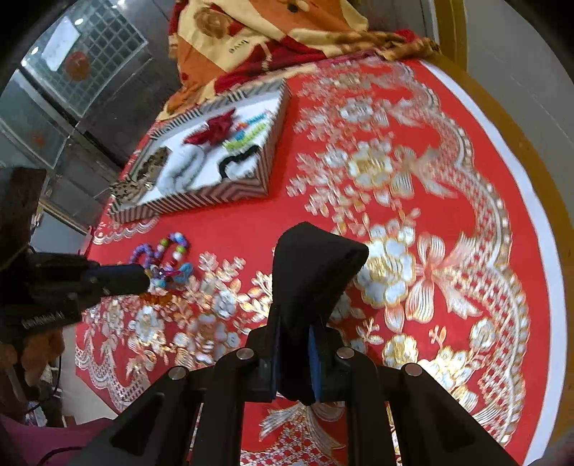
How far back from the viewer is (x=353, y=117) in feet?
0.773

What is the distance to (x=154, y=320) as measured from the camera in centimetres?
21.9

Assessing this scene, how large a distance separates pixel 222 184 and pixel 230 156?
68 mm

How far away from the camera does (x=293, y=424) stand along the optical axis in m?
0.135

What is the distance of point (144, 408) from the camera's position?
0.153ft

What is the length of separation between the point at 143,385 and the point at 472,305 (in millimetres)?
347

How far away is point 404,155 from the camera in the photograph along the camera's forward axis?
19.1 cm

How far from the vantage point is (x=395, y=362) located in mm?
131

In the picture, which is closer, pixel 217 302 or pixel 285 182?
pixel 217 302

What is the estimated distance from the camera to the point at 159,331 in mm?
211

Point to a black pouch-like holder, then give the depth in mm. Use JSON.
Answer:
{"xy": [312, 272], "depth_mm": 109}

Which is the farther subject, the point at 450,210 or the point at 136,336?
the point at 136,336

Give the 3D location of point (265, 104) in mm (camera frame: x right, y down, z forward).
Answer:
(-41, -255, 311)

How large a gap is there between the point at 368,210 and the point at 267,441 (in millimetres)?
218

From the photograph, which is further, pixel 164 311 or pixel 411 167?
pixel 164 311

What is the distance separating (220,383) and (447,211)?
20.4 cm

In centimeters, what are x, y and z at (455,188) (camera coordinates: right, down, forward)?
(15.8, -6.3, 15.9)

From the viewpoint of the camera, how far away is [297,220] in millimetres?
203
